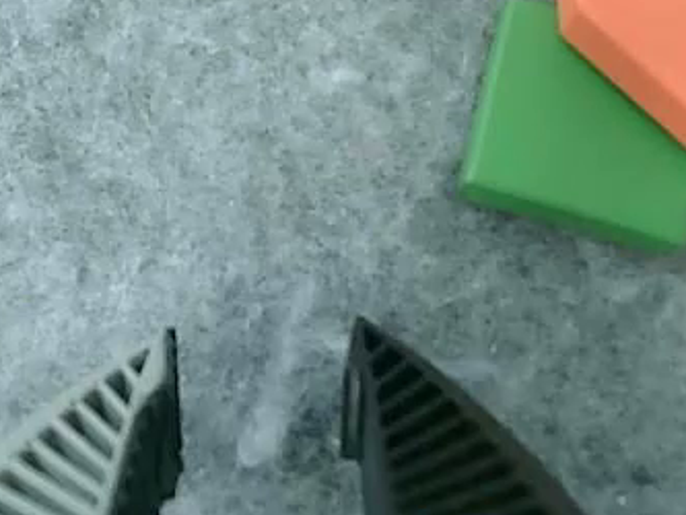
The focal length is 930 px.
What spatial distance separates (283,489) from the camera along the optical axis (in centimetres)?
14.6

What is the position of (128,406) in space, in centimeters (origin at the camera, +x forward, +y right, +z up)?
(11.2, -2.6, -1.8)

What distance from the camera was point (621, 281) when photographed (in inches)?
6.13

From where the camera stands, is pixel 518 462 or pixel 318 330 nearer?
pixel 518 462

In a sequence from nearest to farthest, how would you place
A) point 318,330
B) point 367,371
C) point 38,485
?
point 38,485 < point 367,371 < point 318,330

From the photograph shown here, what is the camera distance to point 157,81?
0.157m

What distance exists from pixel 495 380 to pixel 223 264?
4.8cm

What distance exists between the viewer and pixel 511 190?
0.147 meters

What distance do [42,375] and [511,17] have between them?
3.77 inches

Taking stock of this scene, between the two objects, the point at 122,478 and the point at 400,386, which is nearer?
the point at 122,478

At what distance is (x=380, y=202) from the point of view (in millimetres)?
156

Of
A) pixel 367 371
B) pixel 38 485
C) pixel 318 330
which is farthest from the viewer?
pixel 318 330

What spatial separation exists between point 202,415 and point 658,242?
0.076 metres

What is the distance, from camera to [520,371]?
0.499 feet

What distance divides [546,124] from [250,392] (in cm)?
6.3

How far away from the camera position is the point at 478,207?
157 millimetres

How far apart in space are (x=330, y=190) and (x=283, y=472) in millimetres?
47

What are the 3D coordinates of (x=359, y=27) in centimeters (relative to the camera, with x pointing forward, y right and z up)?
(16.1, 0.3, 4.0)

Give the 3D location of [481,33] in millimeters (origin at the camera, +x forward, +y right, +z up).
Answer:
(162, 24, 39)

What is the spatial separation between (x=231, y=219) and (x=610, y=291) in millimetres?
63

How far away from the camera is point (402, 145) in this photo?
158 millimetres

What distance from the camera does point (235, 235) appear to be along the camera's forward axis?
0.153 m
